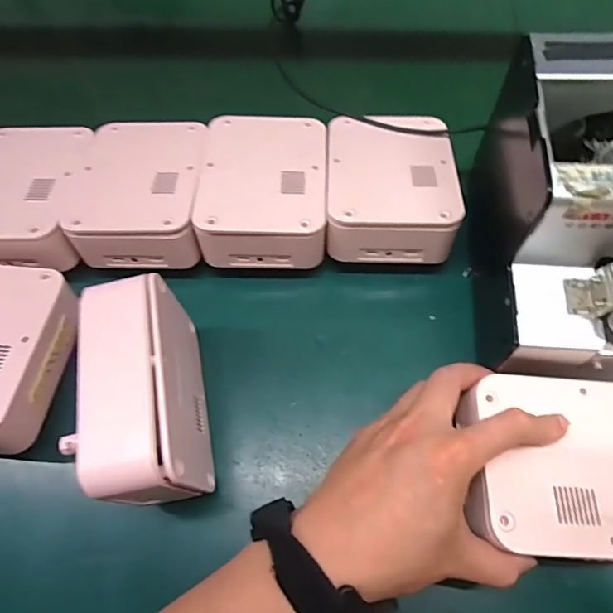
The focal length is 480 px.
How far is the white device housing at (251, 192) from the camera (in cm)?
39.0
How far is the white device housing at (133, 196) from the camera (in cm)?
39.4
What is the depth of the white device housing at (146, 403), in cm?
30.6
